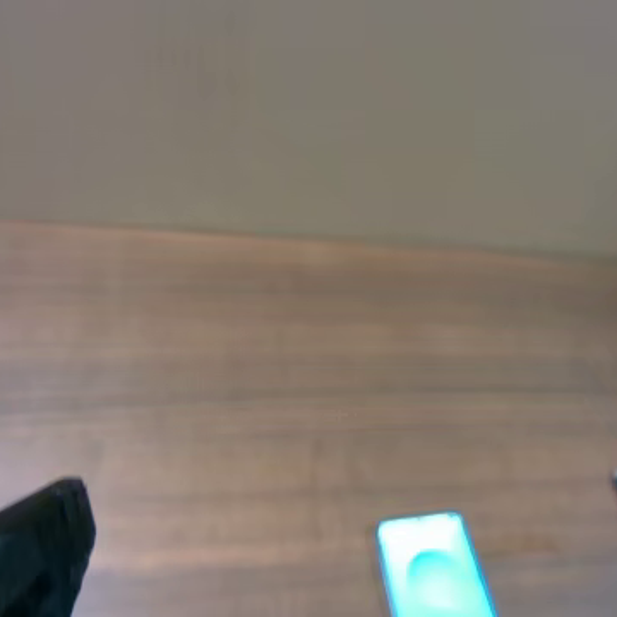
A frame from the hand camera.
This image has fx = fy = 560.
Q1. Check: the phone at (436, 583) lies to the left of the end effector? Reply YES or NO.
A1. NO

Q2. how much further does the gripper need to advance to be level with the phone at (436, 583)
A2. Around 19.8 cm forward.

